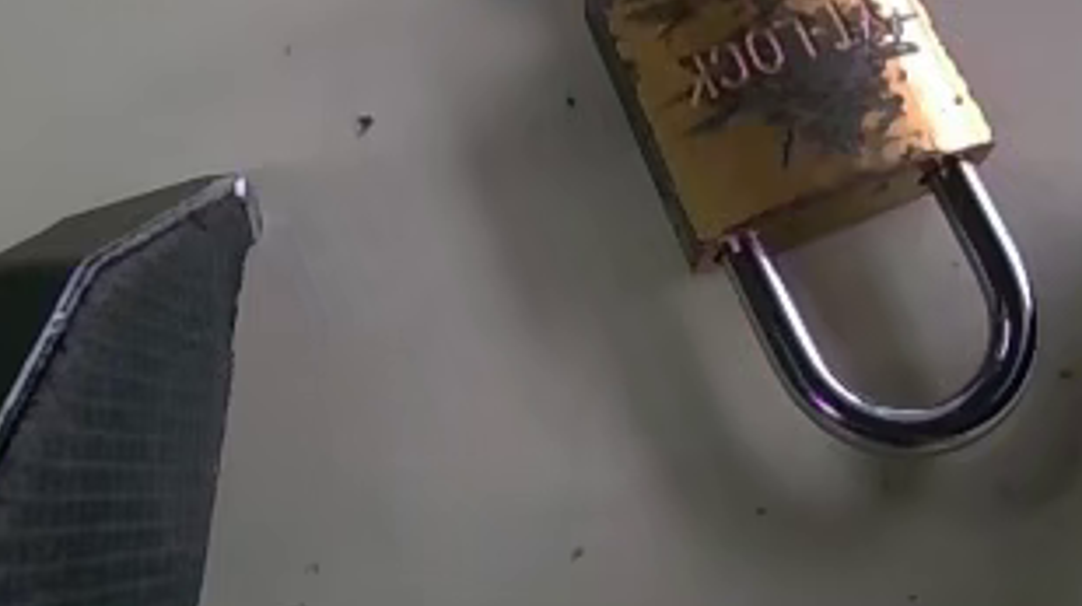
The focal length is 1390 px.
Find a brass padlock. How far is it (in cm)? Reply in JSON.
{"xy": [786, 82], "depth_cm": 9.8}
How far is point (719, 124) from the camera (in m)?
0.097
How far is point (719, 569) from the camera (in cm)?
9.8
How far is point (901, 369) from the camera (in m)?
0.102
